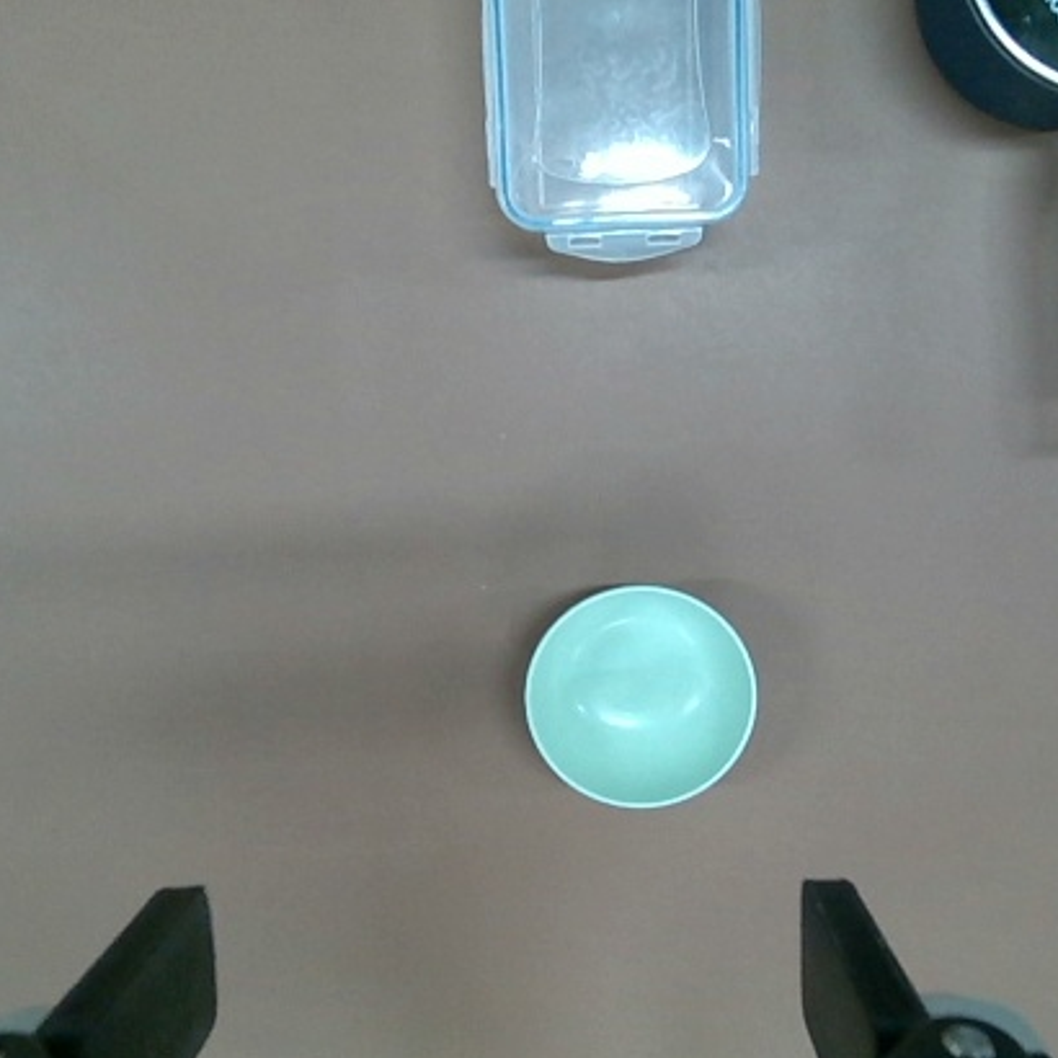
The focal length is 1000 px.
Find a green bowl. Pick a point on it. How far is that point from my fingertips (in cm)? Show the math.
Where the fingertips would meet: at (508, 901), depth ≈ 16.4 cm
Green bowl: at (638, 695), depth ≈ 62.9 cm
Ahead = object depth − fingertip depth = 62.9 − 16.4 = 46.5 cm
Right of the fingertips ≈ 5.1 cm
Down from the fingertips ≈ 3.9 cm
Straight-line distance = √(ahead² + right² + down²) = √(46.5² + 5.1² + 3.9²) = 46.9 cm
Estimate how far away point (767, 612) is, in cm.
62.9
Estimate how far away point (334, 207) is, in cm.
59.6
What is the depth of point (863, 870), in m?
0.652
